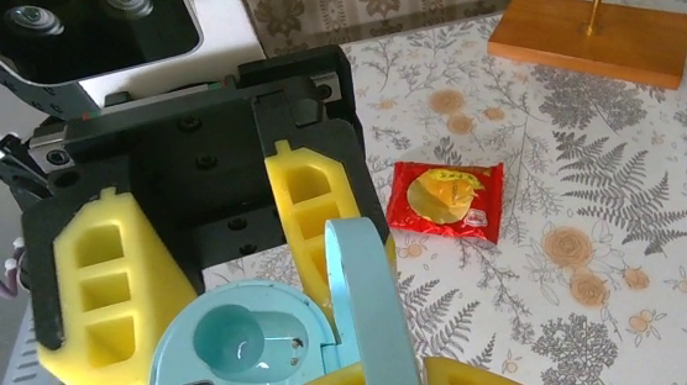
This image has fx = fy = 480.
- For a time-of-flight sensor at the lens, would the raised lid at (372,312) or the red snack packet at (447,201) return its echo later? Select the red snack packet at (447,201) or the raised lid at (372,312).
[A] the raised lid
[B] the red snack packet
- [B]
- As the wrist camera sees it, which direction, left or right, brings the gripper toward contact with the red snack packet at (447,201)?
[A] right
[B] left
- [A]
